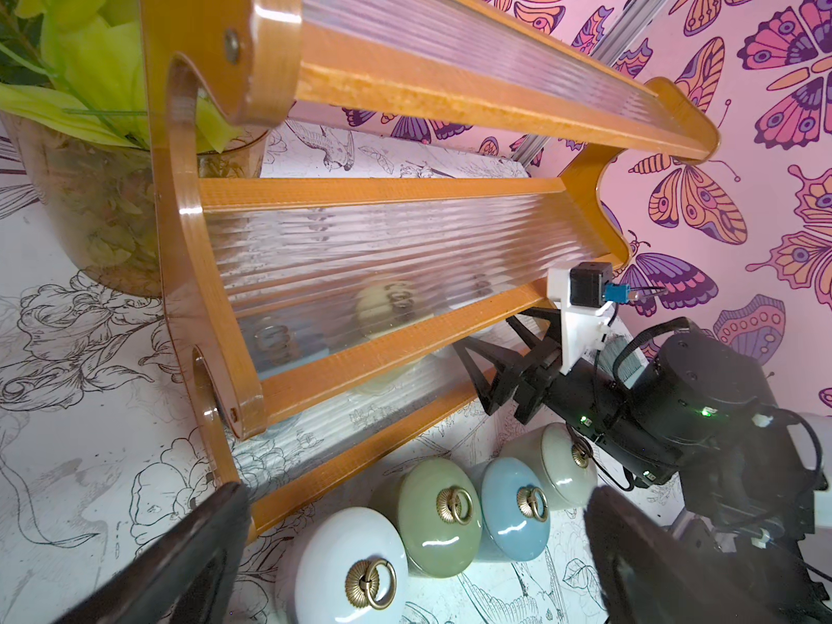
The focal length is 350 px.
For the arm to point straight at the white canister near column 341, row 568, its up/down shift in the gripper's own frame is 144 millimetres down.
Compared with the jaws, the white canister near column 341, row 568 is off to the left.
Relative to the camera, the white canister near column 341, row 568 sits at a depth of 215 millimetres.
